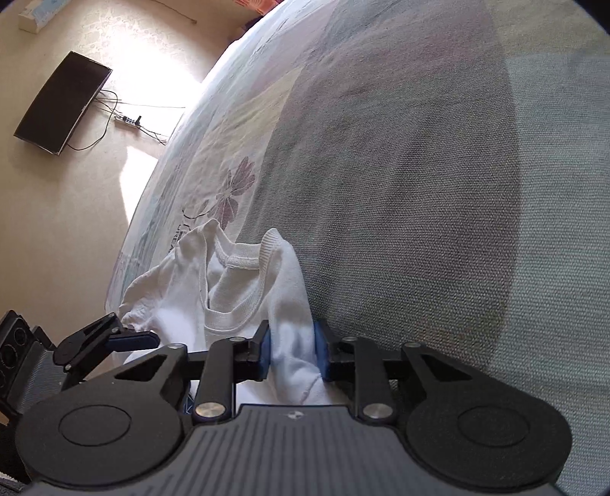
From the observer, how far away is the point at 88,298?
5.068 feet

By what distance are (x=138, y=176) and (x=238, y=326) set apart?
6.446ft

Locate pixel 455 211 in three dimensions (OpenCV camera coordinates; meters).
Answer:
(0.075, -0.024, 0.117)

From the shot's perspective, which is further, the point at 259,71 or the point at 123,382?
the point at 259,71

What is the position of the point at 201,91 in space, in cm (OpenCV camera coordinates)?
(-43.8, -79.5, 110.1)

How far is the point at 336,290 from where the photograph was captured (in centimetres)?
15.8

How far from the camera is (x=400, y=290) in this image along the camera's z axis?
12.8 cm

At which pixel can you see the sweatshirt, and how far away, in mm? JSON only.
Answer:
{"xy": [229, 290], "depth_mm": 230}

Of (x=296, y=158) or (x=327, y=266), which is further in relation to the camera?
(x=296, y=158)

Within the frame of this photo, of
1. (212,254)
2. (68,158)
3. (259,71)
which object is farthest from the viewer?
(68,158)

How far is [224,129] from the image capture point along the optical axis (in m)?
0.458

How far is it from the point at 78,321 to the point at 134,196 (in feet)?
3.148

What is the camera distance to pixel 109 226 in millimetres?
1617

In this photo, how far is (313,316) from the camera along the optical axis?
157mm

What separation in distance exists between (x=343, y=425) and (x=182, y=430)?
0.035 m

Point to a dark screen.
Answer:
[61,103]

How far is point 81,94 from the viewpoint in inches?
48.88

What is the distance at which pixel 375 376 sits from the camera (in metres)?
0.071

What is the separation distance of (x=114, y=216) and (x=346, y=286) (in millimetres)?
1969
